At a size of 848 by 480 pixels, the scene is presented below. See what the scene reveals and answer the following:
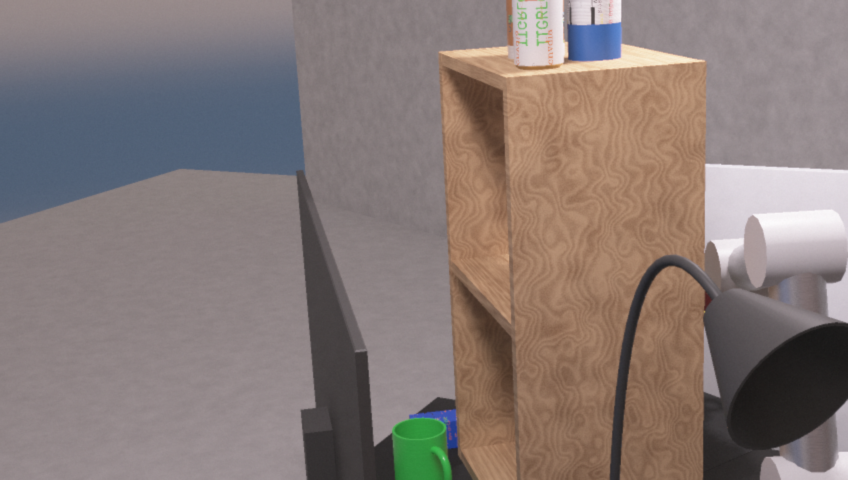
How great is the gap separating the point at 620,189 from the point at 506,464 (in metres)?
0.48

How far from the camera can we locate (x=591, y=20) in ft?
4.17

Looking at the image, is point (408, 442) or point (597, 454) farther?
point (408, 442)

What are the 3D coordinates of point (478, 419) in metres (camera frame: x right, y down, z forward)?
(0.075, 0.246, 1.590)

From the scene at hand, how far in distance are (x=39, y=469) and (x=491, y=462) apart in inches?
83.55

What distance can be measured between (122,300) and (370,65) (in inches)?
69.14

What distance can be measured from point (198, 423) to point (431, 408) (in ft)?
6.29

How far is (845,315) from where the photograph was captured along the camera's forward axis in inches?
71.19

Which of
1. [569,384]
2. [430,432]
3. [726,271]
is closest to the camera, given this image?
[569,384]

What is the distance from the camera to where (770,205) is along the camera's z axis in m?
1.82

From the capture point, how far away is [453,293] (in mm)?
1538

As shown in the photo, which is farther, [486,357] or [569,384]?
[486,357]

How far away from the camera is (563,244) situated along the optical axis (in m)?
1.24

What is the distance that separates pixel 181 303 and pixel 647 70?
375.7 centimetres

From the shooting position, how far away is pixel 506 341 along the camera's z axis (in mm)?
1571

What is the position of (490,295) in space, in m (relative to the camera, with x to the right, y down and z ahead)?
(0.078, 0.065, 1.370)

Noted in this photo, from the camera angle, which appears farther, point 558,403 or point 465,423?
point 465,423

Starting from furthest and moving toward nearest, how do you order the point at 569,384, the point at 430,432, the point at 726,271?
the point at 430,432, the point at 726,271, the point at 569,384

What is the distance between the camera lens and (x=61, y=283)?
512.0 centimetres

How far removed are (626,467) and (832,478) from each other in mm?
231

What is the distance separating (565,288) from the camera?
125.2 centimetres

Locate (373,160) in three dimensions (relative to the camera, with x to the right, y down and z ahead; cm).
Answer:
(-25.6, -40.4, 589.8)

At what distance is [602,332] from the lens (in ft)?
4.18
